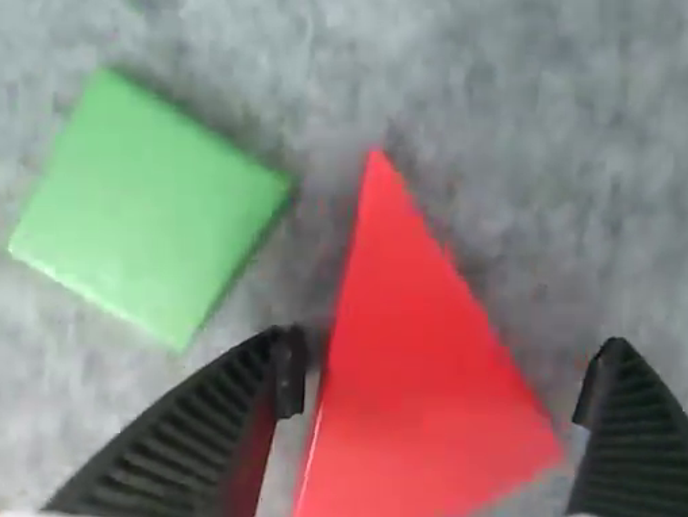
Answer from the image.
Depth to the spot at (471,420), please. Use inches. 4.7
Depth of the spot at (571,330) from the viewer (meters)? 0.123
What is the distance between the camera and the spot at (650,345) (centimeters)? 12.5
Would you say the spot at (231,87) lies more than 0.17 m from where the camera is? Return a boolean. False
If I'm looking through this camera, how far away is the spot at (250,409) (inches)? 3.9
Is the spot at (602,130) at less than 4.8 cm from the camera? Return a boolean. False
